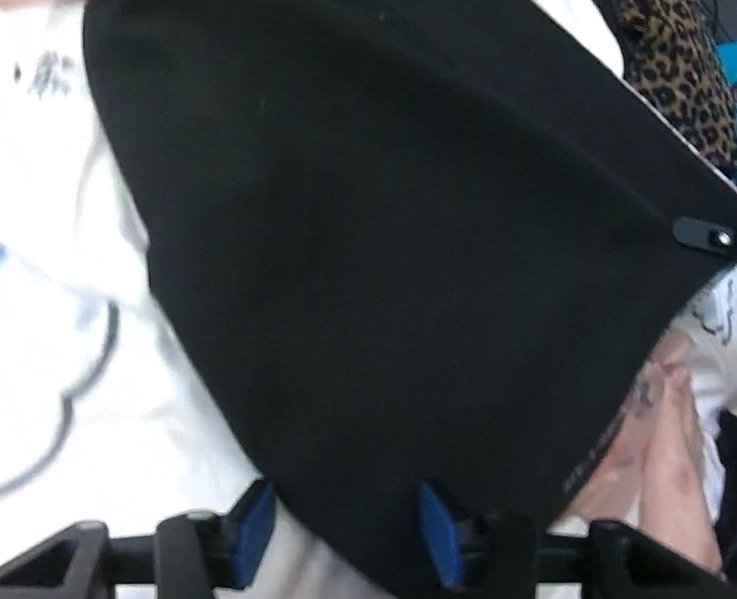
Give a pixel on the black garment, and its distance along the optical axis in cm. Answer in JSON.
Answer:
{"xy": [387, 215], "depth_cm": 18.0}

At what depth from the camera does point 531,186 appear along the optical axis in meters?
0.21

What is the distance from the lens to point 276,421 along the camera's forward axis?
6.31 inches

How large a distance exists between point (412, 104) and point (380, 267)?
2.76 inches

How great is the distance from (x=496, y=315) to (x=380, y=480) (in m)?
0.07

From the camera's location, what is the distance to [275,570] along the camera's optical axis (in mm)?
166

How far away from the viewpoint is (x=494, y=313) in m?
0.19

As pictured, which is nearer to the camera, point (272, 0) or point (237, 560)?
point (237, 560)

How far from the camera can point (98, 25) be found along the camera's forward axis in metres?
0.16

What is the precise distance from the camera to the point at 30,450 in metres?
0.13

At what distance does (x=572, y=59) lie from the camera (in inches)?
10.59

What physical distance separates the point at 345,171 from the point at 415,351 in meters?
0.07

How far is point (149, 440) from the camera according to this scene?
153mm

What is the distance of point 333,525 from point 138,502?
0.219 feet

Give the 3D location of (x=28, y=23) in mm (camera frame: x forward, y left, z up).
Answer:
(161, 147, 127)

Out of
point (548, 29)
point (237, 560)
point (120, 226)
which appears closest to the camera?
point (237, 560)

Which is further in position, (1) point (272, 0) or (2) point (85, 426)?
(1) point (272, 0)

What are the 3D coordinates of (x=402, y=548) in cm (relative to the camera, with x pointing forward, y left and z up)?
(16.5, -1.2, -8.8)
